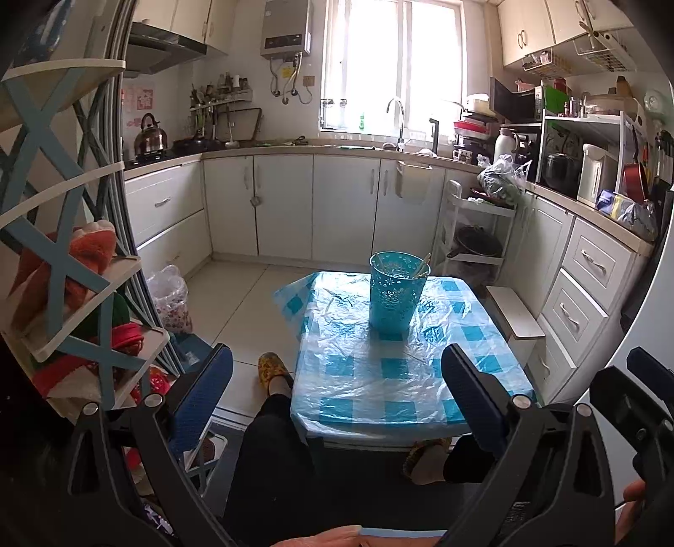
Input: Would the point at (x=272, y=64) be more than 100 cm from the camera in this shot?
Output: Yes
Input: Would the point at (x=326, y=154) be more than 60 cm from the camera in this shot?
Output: Yes
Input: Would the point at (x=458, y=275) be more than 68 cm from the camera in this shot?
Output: Yes
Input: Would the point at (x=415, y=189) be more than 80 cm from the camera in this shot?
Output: Yes
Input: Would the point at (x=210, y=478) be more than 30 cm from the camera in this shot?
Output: Yes
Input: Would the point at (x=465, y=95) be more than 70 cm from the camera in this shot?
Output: Yes
